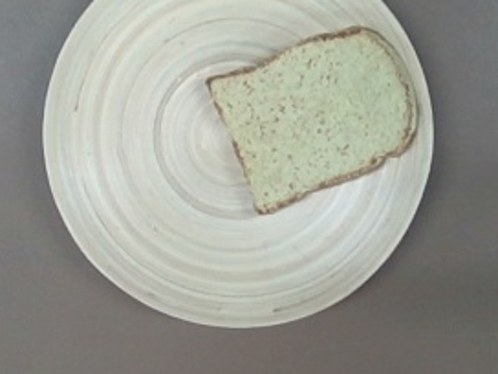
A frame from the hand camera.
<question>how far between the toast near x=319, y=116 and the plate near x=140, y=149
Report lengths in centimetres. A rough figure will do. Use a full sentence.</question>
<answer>The 3D distance between the toast near x=319, y=116 and the plate near x=140, y=149 comes to 15 cm.</answer>
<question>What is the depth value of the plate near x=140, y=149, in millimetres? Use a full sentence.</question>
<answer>The plate near x=140, y=149 is at a depth of 582 mm.</answer>
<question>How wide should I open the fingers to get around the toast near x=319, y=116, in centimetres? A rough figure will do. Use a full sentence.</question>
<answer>The physical width of the toast near x=319, y=116 comes out to 14 cm.</answer>
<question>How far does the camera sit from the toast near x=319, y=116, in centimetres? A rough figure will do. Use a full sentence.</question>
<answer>Along the camera's viewing axis, the toast near x=319, y=116 is 54 cm out.</answer>
